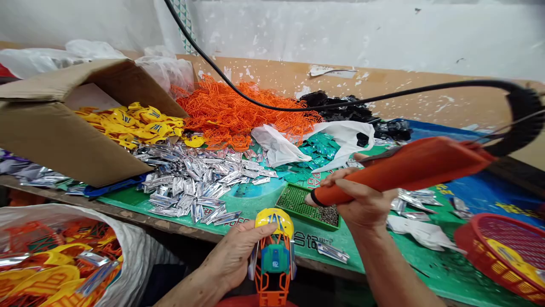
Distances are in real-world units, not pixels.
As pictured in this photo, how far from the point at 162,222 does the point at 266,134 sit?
1.417 feet

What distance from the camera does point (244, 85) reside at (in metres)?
0.699

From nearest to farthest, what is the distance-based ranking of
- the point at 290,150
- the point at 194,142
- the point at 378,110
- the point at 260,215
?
the point at 260,215, the point at 290,150, the point at 194,142, the point at 378,110

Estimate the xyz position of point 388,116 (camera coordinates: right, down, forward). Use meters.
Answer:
(0.704, -0.297, 0.779)

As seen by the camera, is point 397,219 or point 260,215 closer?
point 260,215

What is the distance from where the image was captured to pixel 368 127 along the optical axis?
17.54 inches

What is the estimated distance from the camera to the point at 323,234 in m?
0.281

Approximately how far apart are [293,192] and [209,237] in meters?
0.218

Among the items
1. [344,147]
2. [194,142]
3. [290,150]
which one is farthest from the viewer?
[194,142]

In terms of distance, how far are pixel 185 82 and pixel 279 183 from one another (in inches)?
26.85

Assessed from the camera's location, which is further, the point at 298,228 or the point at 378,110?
the point at 378,110

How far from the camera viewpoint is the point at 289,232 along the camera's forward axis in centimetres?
22.5

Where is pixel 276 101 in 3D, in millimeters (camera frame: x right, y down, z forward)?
(42, -298, 568)

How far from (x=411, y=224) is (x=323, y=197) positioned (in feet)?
0.897

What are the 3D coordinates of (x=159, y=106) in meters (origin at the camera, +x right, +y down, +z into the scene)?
(-0.379, -0.229, 0.479)

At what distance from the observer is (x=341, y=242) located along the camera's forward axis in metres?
0.268

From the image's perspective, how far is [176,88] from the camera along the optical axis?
559 mm

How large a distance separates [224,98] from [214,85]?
0.130 m

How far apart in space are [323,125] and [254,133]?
0.885ft

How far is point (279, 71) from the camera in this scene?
0.711 meters

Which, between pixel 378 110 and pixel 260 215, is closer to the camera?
pixel 260 215

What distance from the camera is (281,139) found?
42.9 centimetres

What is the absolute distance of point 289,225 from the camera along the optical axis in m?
0.231
